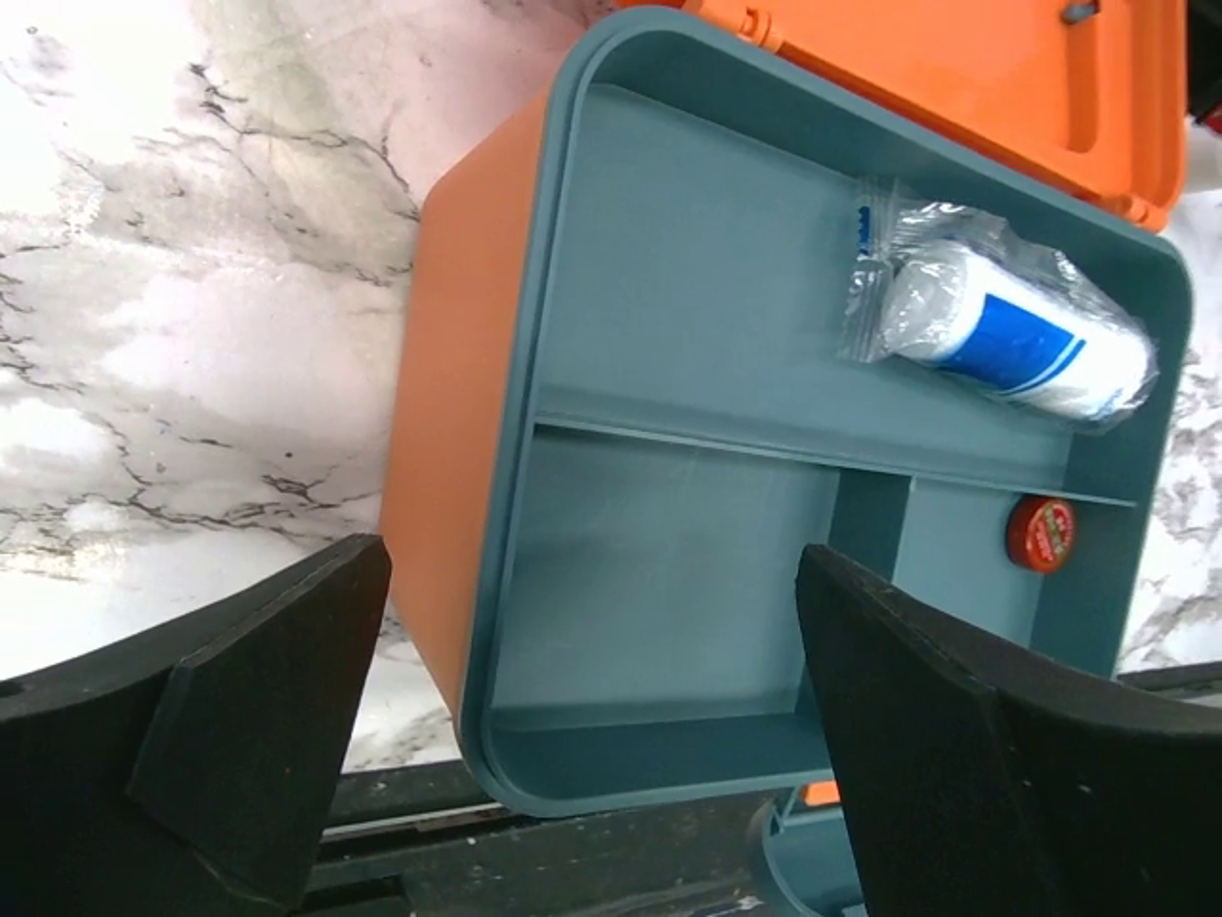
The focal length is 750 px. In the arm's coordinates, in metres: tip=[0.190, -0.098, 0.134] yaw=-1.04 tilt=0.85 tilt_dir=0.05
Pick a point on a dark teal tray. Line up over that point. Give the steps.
Dark teal tray: pixel (688, 383)
Spot straight below the gripper: (546, 541)
Offset right in the image ~ 0.036 m
Offset up in the image ~ 0.034 m
Image right, in the arm's axes = (cos(yaw), sin(yaw)) = (cos(-1.04), sin(-1.04)) = (0.506, -0.862)
Image up, in the arm's axes = (-sin(yaw), cos(yaw)) = (0.862, 0.506)
Move = offset right * image right + offset up * image up = 0.036 * (0.506, -0.862) + 0.034 * (0.862, 0.506) = (0.048, -0.014) m
Goal = tip + move = (0.190, -0.098) + (0.048, -0.014) = (0.238, -0.112) m
Length of the move = sqrt(0.048**2 + (-0.014)**2) = 0.050 m
Already lined up (within 0.02 m)? 0.050 >= 0.02, so no
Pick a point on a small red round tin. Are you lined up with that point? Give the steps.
Small red round tin: pixel (1043, 533)
Spot straight below the gripper: (546, 541)
Offset right in the image ~ 0.171 m
Offset up in the image ~ -0.017 m
Image right, in the arm's axes = (cos(yaw), sin(yaw)) = (cos(-1.04), sin(-1.04)) = (0.506, -0.862)
Image up, in the arm's axes = (-sin(yaw), cos(yaw)) = (0.862, 0.506)
Move = offset right * image right + offset up * image up = 0.171 * (0.506, -0.862) + (-0.017) * (0.862, 0.506) = (0.072, -0.156) m
Goal = tip + move = (0.190, -0.098) + (0.072, -0.156) = (0.262, -0.254) m
Length of the move = sqrt(0.072**2 + (-0.156)**2) = 0.172 m
Lined up (within 0.02 m)? 0.172 >= 0.02, so no
